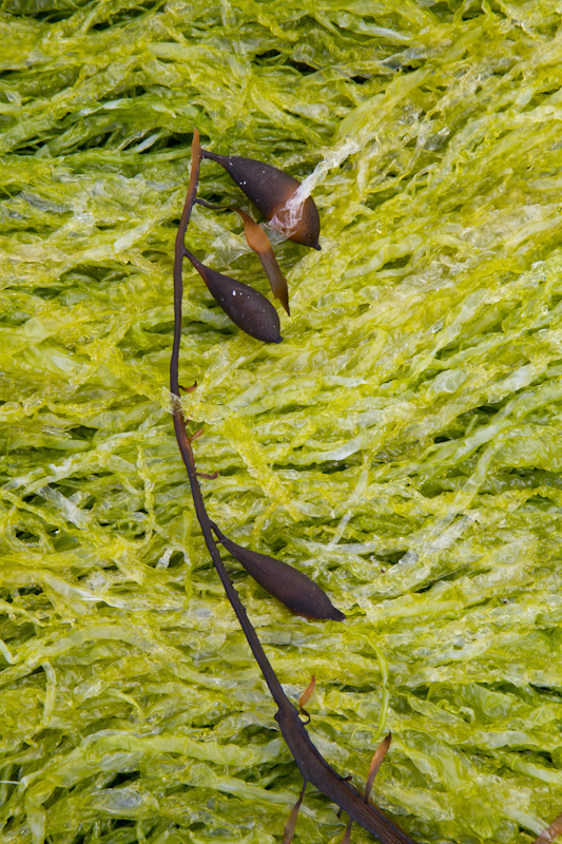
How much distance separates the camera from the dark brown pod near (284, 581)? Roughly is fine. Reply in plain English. Somewhere near 23 centimetres.
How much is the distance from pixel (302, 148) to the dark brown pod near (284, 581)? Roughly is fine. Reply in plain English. Best guess: 12 centimetres.
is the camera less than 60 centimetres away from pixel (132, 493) yes
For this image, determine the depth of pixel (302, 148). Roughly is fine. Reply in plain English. Its depth is about 24 centimetres.
